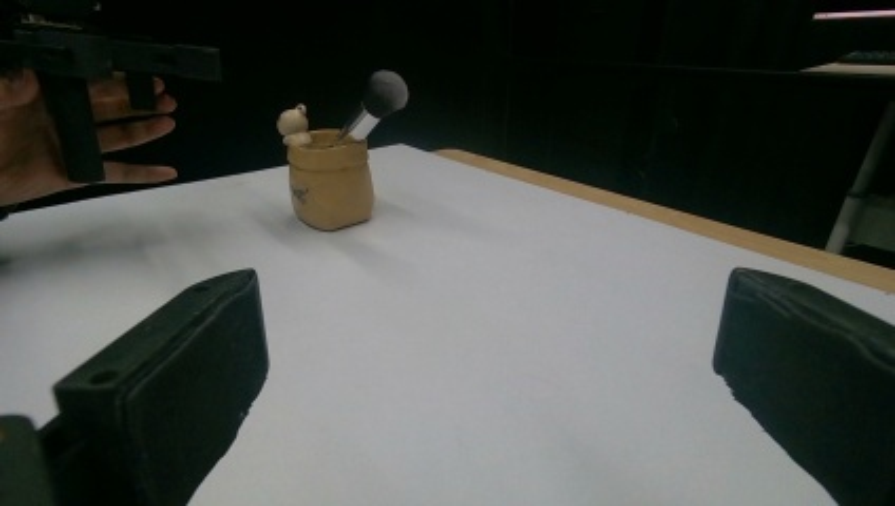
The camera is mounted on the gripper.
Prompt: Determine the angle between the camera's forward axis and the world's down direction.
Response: About 64 degrees

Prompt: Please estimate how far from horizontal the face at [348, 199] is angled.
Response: About 88 degrees

